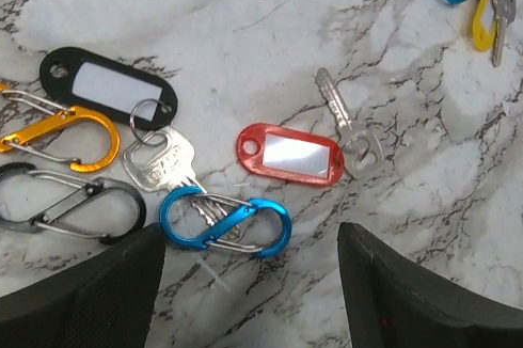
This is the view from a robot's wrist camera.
### After turning the picture upside down, would the orange carabiner at pixel 61,116 end up nearer the bottom edge than the blue carabiner at pixel 210,238?
yes

### From the camera's view, is it untrue that the metal key at pixel 350,131 is not to the right of the orange carabiner at pixel 61,116?
yes

### If the gripper ignored the item closer to the image's top edge, which of the blue carabiner at pixel 210,238 or the orange carabiner at pixel 61,116 would it pick?
the blue carabiner

### If a cover slid in from the right edge of the image, would the metal key at pixel 350,131 be hidden after or before the blue carabiner at pixel 210,238?
before

### Of the blue carabiner at pixel 210,238 and the orange carabiner at pixel 61,116, how many sit further right in the photo than the orange carabiner at pixel 61,116: none or one?
one

